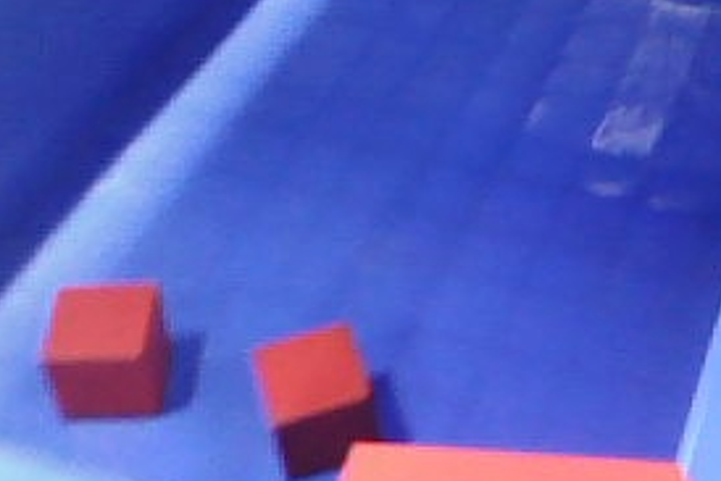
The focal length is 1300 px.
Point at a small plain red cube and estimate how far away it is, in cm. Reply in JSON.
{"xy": [106, 345], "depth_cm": 45.4}
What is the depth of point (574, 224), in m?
0.542
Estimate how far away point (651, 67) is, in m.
0.614
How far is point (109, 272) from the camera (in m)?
0.528
